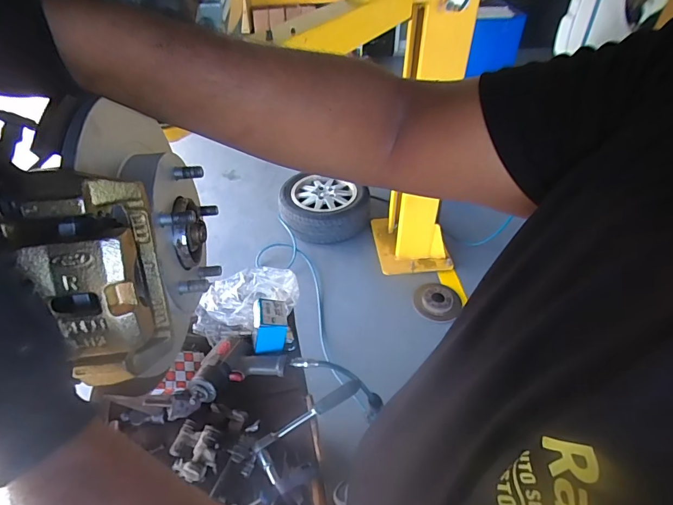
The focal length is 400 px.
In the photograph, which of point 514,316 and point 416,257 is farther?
point 416,257

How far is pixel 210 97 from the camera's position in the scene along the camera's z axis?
27.4 cm

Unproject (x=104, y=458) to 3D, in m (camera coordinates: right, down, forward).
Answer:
(-0.126, 0.112, 0.218)

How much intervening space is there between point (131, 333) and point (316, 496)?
23.34 inches

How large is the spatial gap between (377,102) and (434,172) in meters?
0.071

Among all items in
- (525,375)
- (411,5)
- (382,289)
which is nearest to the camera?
(525,375)

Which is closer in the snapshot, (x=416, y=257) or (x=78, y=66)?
(x=78, y=66)

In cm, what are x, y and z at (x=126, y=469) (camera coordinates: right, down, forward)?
(-11.7, 12.1, 22.4)

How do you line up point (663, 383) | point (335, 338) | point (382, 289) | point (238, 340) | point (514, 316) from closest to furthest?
1. point (663, 383)
2. point (514, 316)
3. point (238, 340)
4. point (335, 338)
5. point (382, 289)

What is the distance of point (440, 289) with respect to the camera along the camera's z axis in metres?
2.163

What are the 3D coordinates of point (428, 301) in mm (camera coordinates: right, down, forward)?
(477, 251, 2070)

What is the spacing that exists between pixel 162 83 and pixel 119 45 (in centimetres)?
3.0

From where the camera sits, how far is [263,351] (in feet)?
2.920

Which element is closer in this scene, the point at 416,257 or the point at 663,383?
the point at 663,383

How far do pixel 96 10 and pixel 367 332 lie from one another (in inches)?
75.21

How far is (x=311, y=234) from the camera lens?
7.915 ft

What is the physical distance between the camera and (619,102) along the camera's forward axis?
0.796 feet

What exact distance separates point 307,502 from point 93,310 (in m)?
0.628

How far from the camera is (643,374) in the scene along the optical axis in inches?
6.54

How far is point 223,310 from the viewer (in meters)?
0.969

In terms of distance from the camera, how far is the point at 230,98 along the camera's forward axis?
0.907 ft

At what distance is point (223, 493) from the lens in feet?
2.434

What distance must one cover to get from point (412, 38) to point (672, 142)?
1642 millimetres
